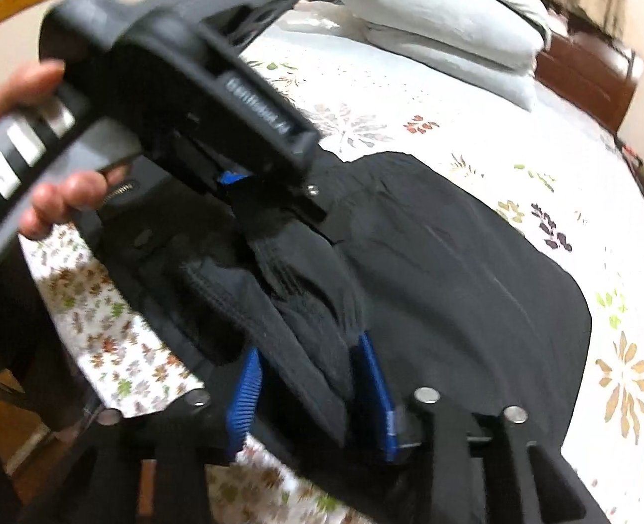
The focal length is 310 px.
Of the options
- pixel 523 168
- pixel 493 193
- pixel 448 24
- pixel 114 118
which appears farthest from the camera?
pixel 448 24

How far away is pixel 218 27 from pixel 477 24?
0.90m

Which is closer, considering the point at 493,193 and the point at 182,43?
the point at 182,43

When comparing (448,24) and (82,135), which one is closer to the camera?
(82,135)

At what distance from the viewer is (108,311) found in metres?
0.19

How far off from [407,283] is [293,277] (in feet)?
0.19

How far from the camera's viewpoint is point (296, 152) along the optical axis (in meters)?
0.10

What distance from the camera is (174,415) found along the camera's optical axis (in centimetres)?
6.7

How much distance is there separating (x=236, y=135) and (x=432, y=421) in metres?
0.11

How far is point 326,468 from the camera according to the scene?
0.14 meters

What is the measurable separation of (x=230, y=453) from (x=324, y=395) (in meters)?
0.06

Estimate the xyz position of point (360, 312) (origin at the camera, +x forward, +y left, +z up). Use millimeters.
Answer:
(142, -18, -24)

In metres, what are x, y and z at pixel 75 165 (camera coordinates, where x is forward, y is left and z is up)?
(0.090, 0.100, 0.040)

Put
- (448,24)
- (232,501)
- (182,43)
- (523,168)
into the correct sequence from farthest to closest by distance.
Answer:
(448,24), (523,168), (232,501), (182,43)

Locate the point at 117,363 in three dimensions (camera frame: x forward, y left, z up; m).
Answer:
(0.171, 0.142, -0.072)

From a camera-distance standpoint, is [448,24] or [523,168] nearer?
[523,168]

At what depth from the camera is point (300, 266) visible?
0.14m

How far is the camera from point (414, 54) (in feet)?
2.55

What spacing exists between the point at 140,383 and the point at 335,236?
159 mm

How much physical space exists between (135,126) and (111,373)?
0.17 metres

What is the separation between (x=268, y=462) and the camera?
0.479 ft

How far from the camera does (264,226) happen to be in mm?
145

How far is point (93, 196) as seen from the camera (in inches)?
3.88
